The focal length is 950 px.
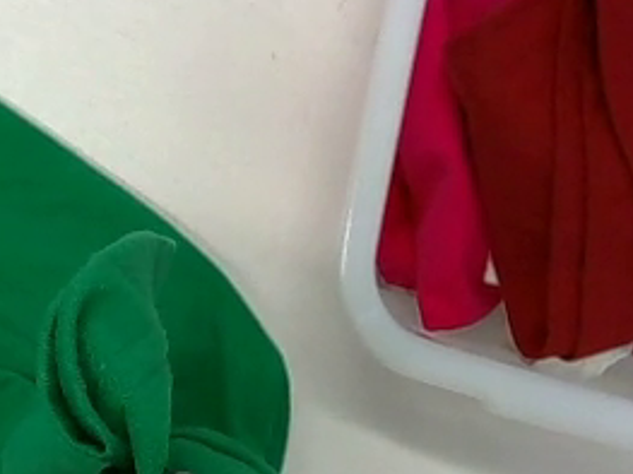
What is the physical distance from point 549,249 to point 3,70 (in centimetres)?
23.1

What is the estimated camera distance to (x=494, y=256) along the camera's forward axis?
1.230 ft

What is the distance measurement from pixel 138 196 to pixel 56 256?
4.6 cm

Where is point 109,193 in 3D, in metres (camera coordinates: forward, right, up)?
(0.397, -0.087, 0.019)

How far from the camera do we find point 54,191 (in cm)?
39.1

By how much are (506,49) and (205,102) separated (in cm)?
13.8

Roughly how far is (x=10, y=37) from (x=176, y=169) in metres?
0.09

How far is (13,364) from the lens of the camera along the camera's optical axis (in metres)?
0.37

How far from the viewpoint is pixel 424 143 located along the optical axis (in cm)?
37.1

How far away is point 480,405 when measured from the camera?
1.449ft

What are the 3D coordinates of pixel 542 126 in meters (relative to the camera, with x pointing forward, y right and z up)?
(0.344, 0.074, 0.036)

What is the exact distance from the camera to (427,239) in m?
0.39

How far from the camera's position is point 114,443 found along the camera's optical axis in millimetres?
134

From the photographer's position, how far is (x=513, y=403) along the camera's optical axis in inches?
13.07

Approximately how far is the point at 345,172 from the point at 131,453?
314 mm

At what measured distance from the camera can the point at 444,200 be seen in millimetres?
376

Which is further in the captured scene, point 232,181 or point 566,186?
point 232,181

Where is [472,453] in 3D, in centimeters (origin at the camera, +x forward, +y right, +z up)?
(43.7, 7.0, -9.8)

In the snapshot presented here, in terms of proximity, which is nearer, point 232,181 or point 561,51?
point 561,51

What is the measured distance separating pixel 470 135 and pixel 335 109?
9.4 centimetres

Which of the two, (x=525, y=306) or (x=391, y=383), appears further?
(x=391, y=383)
